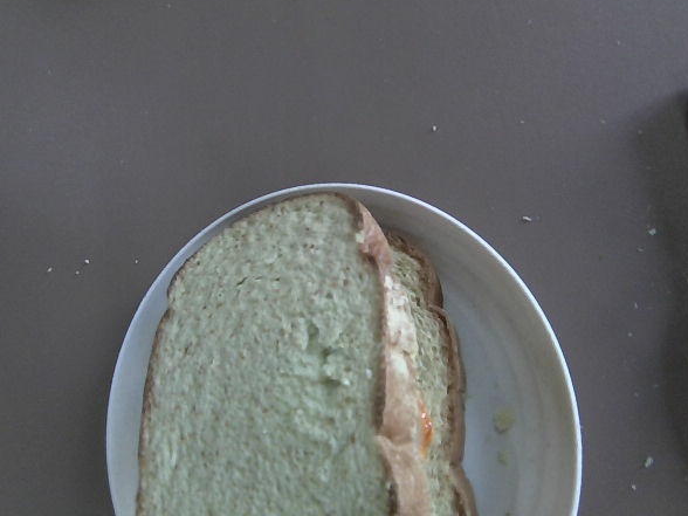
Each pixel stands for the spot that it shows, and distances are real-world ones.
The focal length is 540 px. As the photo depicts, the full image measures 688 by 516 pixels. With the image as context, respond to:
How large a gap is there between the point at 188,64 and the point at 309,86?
0.08 metres

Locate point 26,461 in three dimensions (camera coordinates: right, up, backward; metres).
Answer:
(-0.178, -0.114, -0.300)

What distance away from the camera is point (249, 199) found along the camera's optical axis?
0.28m

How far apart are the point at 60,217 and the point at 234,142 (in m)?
0.12

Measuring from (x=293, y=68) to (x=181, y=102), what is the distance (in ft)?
0.23

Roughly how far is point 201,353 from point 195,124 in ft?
0.52

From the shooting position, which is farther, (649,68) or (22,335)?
(22,335)

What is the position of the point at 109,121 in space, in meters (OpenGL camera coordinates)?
(-0.141, 0.082, -0.324)

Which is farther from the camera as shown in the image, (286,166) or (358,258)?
(286,166)

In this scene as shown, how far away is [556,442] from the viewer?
19.1 centimetres

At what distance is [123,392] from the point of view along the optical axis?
25.2 cm

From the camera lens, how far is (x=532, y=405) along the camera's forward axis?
0.20 m

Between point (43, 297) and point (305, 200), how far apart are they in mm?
214

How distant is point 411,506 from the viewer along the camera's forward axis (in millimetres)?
142

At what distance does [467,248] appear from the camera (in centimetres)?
21.3

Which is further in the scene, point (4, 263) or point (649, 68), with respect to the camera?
point (4, 263)

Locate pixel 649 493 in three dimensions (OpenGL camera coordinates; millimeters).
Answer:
(110, -84, -194)

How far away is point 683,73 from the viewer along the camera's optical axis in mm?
215

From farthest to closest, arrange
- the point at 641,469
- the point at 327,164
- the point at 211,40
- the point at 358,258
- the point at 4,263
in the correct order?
1. the point at 4,263
2. the point at 211,40
3. the point at 327,164
4. the point at 641,469
5. the point at 358,258

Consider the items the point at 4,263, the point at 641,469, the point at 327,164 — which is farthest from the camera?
the point at 4,263

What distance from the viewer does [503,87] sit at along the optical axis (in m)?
0.24

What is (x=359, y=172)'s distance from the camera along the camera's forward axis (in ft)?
0.85

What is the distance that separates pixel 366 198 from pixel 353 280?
0.07 metres
